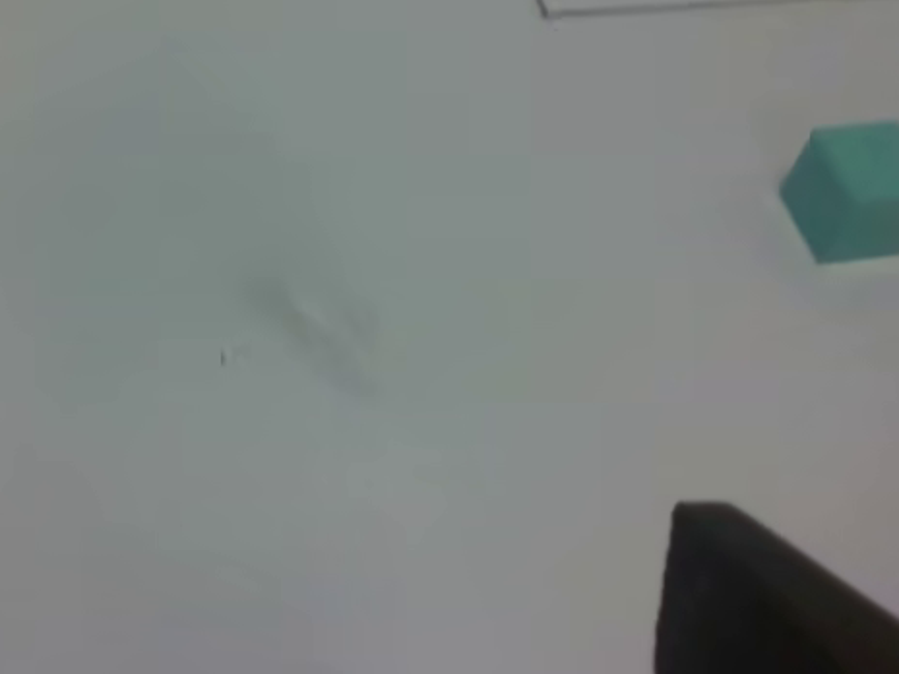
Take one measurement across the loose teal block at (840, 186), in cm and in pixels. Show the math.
Real span ≈ 5.4 cm
Edge pixels: (840, 124), (840, 262)
Apparent span = 262 - 124 = 138 px
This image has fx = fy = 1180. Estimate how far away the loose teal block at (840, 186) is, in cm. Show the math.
Depth = focal length × real span / apparent span = 1180 × 5.4 / 138 = 46.2 cm
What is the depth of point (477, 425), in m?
0.423
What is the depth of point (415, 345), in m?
0.443
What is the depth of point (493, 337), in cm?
44.7
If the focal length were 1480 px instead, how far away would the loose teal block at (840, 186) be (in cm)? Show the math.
Depth = focal length × real span / apparent span = 1480 × 5.4 / 138 = 57.9 cm
